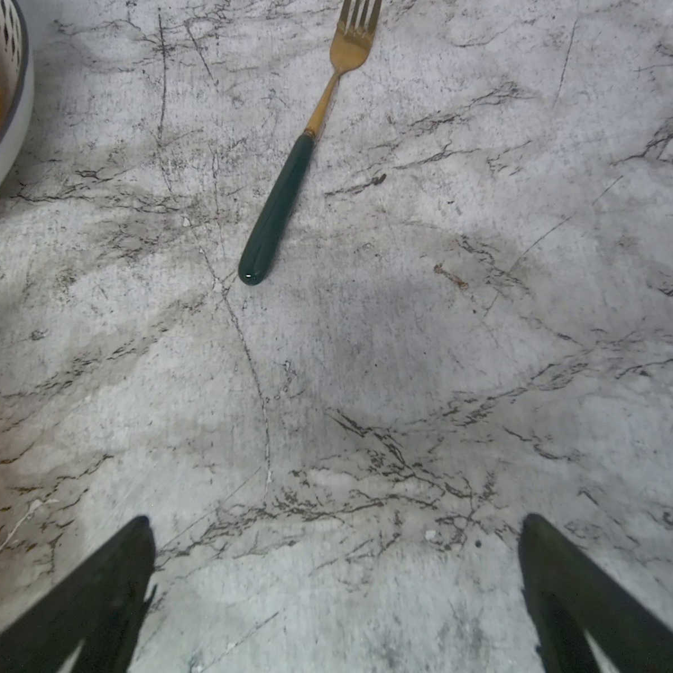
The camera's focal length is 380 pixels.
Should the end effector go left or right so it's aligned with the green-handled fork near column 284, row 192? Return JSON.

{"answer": "left"}

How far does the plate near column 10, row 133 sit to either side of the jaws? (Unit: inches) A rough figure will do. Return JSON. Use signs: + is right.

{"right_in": -7}

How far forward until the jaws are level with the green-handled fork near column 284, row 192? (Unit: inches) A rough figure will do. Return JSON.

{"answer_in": 6}

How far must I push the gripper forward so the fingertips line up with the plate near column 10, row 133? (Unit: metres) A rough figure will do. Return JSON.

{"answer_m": 0.15}

